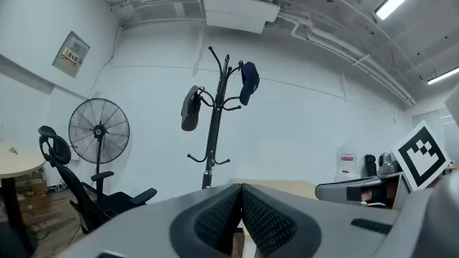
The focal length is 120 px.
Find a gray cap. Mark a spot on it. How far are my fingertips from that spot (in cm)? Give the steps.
Where the fingertips would meet: pixel (249, 180), depth ~ 11.0 cm
Gray cap: pixel (190, 108), depth ~ 83.2 cm
Ahead = object depth - fingertip depth = 83.2 - 11.0 = 72.2 cm
Right of the fingertips ~ -36.0 cm
Down from the fingertips ~ -15.8 cm
Total distance = sqrt(ahead**2 + right**2 + down**2) = sqrt(72.2**2 + (-36.0)**2 + (-15.8)**2) = 82.2 cm
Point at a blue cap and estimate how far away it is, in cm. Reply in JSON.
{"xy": [249, 81], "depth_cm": 72.0}
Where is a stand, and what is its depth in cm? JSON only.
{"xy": [216, 126], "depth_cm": 73.6}
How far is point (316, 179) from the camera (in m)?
1.664
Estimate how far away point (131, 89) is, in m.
1.516
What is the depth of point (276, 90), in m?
1.819
